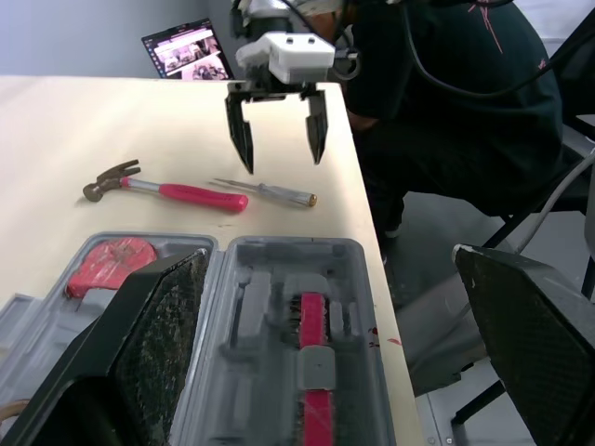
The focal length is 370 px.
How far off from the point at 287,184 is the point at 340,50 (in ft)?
0.512

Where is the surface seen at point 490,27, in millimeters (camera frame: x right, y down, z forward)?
(383, -398, 734)

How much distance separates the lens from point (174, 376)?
76 millimetres

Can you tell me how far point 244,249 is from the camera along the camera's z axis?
0.303 m

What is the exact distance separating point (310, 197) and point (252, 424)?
0.225 meters

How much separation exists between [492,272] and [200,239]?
26.5cm

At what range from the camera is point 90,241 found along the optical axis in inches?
12.27

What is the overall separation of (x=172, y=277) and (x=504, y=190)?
0.916 m

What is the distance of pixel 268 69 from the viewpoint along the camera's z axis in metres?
0.295

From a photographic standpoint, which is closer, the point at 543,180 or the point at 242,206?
the point at 242,206

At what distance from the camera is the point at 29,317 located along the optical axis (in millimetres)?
250

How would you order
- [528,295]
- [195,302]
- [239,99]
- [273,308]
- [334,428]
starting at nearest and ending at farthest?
1. [528,295]
2. [195,302]
3. [334,428]
4. [273,308]
5. [239,99]

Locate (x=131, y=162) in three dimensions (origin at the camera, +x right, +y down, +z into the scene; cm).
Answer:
(-19.8, -7.2, 42.7)

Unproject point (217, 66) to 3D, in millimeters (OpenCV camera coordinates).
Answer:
(-250, -472, 1090)

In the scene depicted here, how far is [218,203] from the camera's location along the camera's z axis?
0.372 m

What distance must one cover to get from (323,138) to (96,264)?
228mm

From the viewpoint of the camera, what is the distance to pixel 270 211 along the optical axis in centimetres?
37.0

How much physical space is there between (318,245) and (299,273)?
0.035m

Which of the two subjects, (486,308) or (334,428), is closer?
(486,308)

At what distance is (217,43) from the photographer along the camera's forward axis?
109.9 cm

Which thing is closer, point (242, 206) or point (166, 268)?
point (166, 268)

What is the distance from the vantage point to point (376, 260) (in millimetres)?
316

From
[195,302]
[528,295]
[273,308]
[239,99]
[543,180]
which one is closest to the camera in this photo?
[528,295]
